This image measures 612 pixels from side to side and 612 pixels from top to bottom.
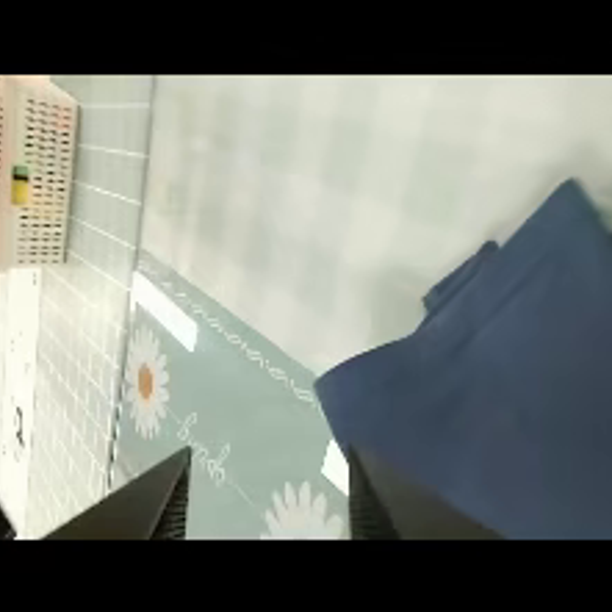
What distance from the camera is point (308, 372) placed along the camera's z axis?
45.6 centimetres

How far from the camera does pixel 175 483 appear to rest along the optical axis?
16.2 cm

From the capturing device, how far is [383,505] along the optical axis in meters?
0.153

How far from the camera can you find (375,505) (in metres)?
0.161

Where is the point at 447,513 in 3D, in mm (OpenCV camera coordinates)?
(32, 47, 144)

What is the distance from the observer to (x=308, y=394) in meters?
0.456

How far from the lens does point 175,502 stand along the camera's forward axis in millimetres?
164

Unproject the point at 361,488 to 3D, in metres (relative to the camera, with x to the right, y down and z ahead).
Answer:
(0.015, 0.050, 0.173)

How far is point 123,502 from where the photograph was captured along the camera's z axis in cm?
14.3

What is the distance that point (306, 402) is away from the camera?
1.510ft

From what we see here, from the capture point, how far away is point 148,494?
5.89 inches

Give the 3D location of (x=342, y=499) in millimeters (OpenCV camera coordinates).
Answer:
(25, 132, 428)
